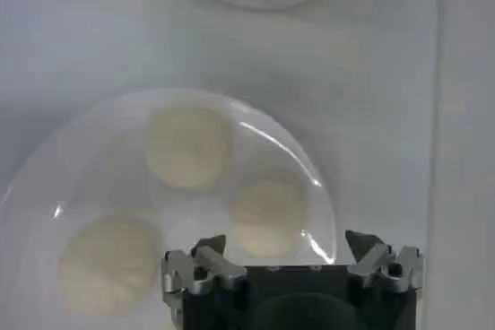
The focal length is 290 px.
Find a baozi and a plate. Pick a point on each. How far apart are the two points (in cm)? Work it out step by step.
Baozi: pixel (187, 146), depth ≈ 30.1 cm
Plate: pixel (38, 211), depth ≈ 25.9 cm
Difference across the image ≈ 13.8 cm
Depth difference = 30.1 - 25.9 = 4.2 cm
Distance = √(difference across the image² + depth difference²) = √(13.8² + 4.2²) = 14.4 cm
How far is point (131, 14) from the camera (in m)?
0.307
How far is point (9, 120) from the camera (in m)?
0.271
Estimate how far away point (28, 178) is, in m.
0.255
